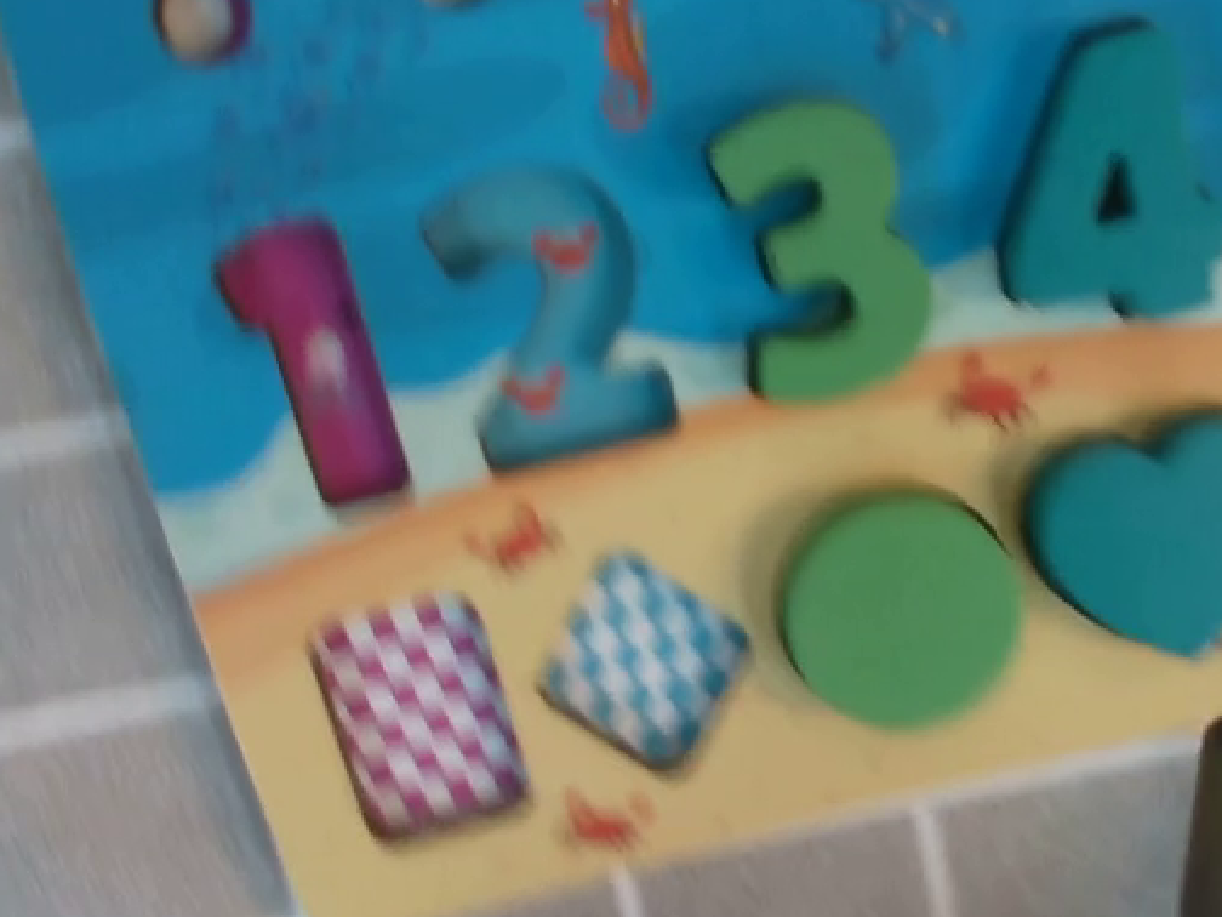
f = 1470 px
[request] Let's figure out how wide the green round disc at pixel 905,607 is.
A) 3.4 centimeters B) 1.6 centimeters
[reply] A
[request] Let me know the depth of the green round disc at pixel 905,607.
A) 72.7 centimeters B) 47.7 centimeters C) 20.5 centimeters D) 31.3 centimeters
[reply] C
